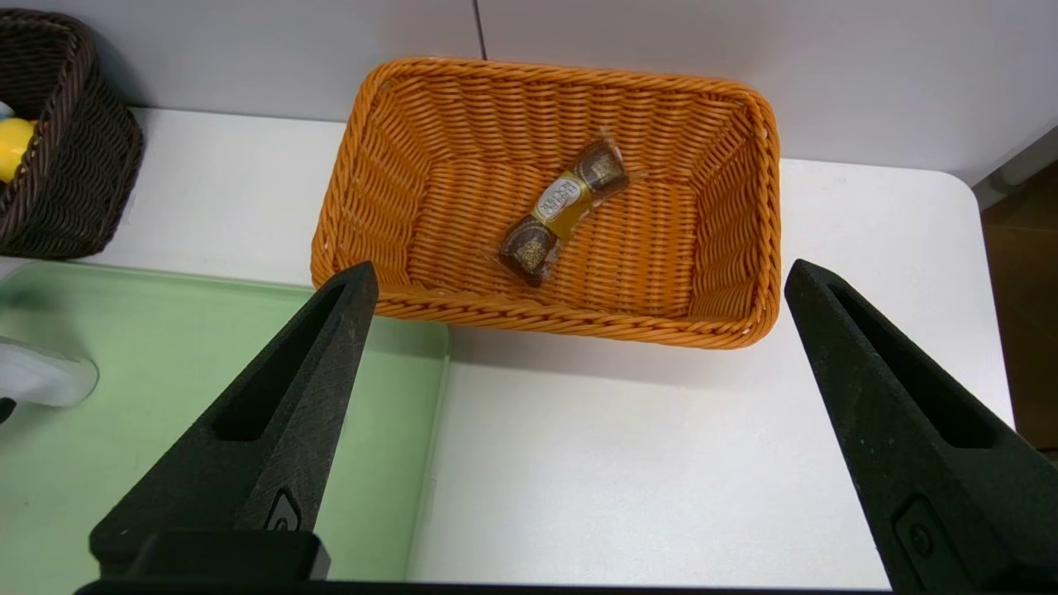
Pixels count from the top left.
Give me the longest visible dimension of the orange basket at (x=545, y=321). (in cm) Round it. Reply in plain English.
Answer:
End to end, the orange basket at (x=545, y=321) spans about 30 centimeters.
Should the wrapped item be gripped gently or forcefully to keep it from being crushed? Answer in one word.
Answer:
Gently
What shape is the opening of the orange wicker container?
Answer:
It is roughly a rectangle with rounded corners.
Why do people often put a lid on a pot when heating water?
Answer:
A lid keeps heat in, so the water boils sooner.
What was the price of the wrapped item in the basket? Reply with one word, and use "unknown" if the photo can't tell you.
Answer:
Unknown
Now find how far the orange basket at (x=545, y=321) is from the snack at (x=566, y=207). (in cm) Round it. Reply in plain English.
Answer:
The distance from the snack at (x=566, y=207) to the orange basket at (x=545, y=321) is 11 centimeters.
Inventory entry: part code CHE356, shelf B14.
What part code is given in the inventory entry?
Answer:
The part code is CHE356.
